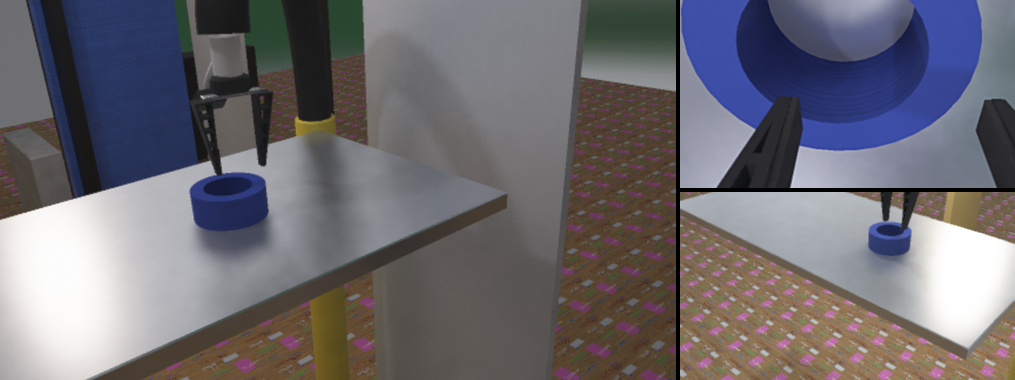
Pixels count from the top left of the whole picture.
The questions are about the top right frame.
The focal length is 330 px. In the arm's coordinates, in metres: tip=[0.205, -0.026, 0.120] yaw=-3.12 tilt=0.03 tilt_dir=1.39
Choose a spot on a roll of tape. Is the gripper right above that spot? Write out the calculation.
Roll of tape: at (825, 87)
Spot straight below the gripper: (882, 14)
Error right in the image ≈ -0.030 m
Error up in the image ≈ -0.031 m
Image right, in the arm's axes = (cos(yaw), sin(yaw)) = (cos(-3.12), sin(-3.12)) = (-1.000, -0.022)
Image up, in the arm's axes = (-sin(yaw), cos(yaw)) = (0.022, -1.000)
Move = error right · image right + error up · image up = -0.030 · (-1.000, -0.022) + (-0.031) · (0.022, -1.000) = (0.029, 0.032) m
New position = tip + move = (0.205, -0.026) + (0.029, 0.032) = (0.234, 0.006) m
Distance to move = √(0.029² + 0.032²) = 0.043 m
Lined up (within 0.02 m)? 0.043 ≥ 0.02, so no
